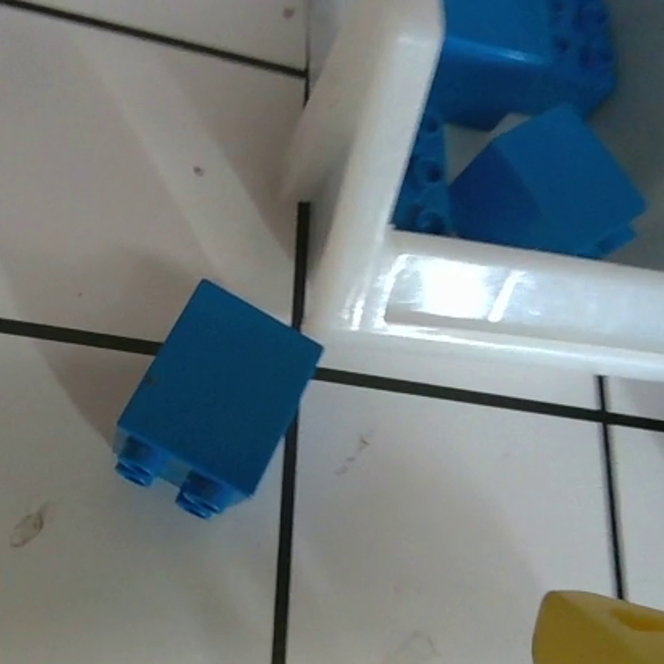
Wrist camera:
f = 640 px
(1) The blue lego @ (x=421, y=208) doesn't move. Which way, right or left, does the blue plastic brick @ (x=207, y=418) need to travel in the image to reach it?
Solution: right
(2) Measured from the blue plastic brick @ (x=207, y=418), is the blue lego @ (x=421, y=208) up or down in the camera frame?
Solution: up
